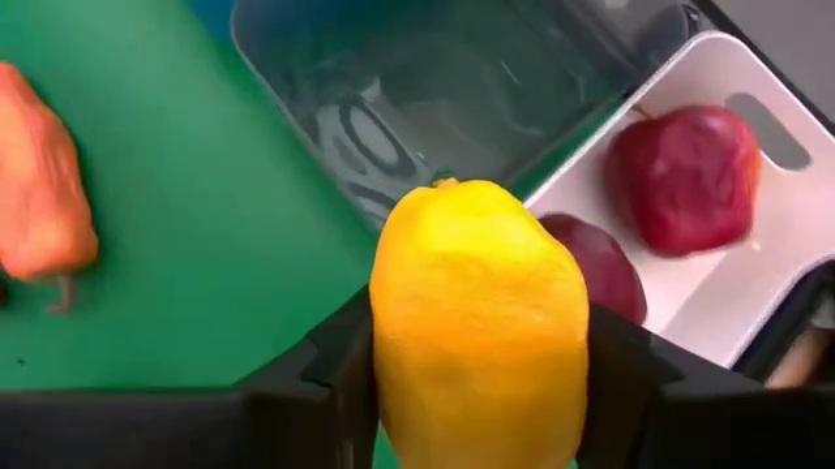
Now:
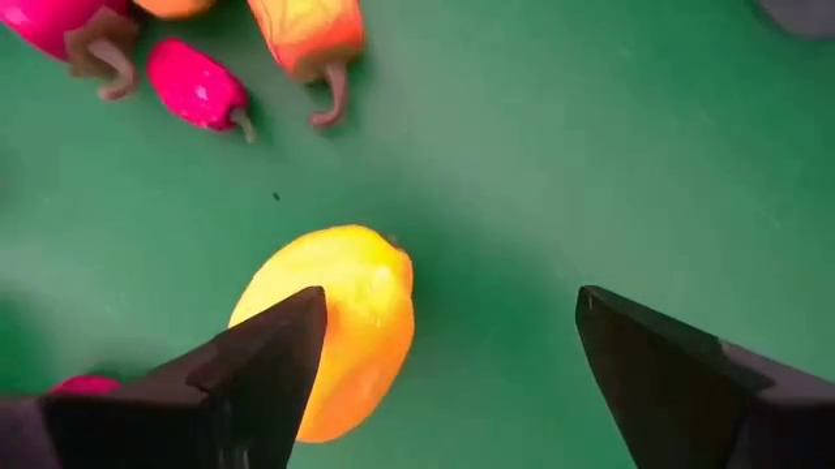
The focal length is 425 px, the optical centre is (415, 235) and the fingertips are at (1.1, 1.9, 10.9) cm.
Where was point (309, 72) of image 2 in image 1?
[42, 279]
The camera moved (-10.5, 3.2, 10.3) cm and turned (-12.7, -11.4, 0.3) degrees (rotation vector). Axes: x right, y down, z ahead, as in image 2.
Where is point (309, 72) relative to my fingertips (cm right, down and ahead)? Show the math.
Match in image 1: (42, 279)
Lens distortion: small
Without the rotation = (42, 279) rotated by (12.7, 11.4, -0.3) degrees = (171, 186)
Shift in x = 171 - 309 = -138 px
Pixels from centre = 171 - 415 = -244 px
Depth = (focal length * move right - pixels from centre * move ahead) / shift = (425 * (-10.5) - (-244) * 10.3) / (-138) = (-4462.5 - (-2513.2)) / (-138) = -1949.3 / (-138) = 14.1 cm
Right of the camera = (x - centre x) * depth / focal length = (309 - 415) * 14.1 / 425 = -3.5 cm
Down from the camera = (y - centre y) * depth / focal length = (72 - 235) * 14.1 / 425 = -5.4 cm
Offset = (right, down, depth) - fingertips = (-3.5, -5.4, 14.1) - (1.1, 1.9, 10.9) = (-4.6, -7.3, 3.2) cm
Between the fingers? no
